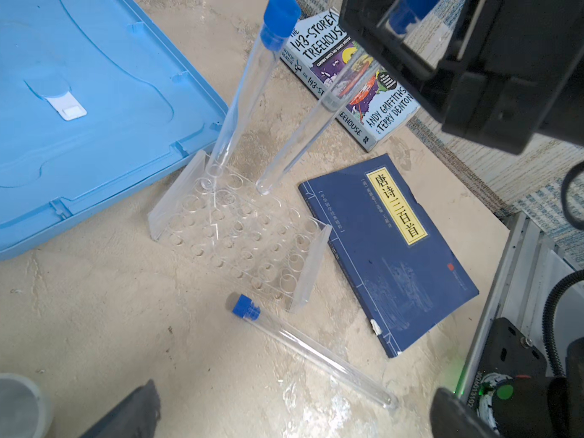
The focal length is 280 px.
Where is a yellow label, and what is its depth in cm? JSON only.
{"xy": [392, 198], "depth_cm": 32.9}
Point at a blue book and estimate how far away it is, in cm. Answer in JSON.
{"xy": [409, 279], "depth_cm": 29.6}
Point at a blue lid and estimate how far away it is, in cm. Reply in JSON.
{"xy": [59, 103], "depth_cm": 24.5}
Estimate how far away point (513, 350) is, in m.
0.31
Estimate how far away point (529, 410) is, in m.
0.23
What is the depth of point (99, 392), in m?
0.18
